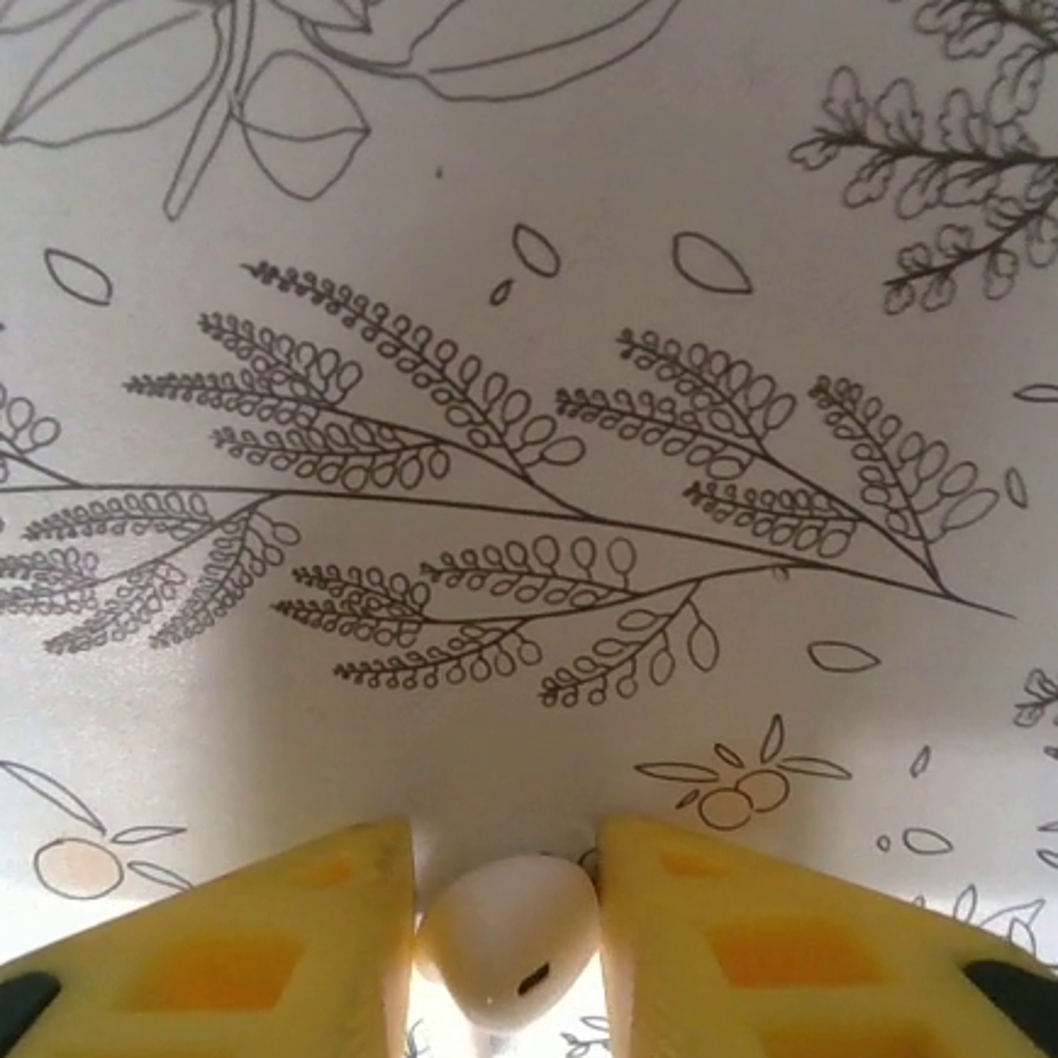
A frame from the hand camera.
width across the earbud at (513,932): 16mm
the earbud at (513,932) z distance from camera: 87mm
